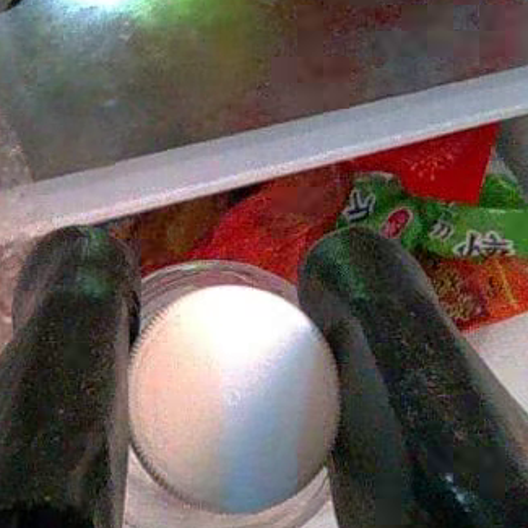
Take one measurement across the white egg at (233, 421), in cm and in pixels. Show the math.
Physical size: about 2.6 cm
Endpoints: (233, 286), (233, 512)
Size in pixels = 512 - 286 = 226 px
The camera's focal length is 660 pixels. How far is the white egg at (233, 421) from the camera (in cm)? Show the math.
Distance = focal length * physical size / size in pixels = 660 * 2.6 / 226 = 7.6 cm
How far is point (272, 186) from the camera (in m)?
0.466
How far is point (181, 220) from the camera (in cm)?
48.8
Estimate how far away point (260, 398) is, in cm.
7.7
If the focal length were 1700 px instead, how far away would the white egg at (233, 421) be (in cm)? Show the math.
Distance = focal length * physical size / size in pixels = 1700 * 2.6 / 226 = 19.6 cm
